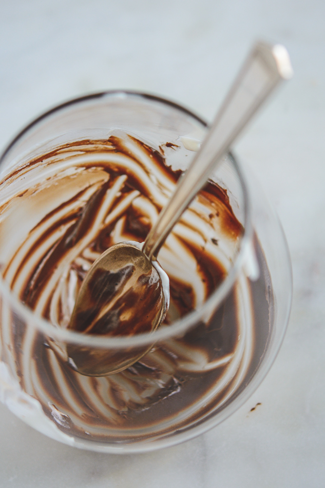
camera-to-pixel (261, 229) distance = 23.8cm
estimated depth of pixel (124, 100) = 23.3cm
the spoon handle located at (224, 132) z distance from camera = 19.2cm
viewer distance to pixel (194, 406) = 24.4cm
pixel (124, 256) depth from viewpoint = 27.1cm
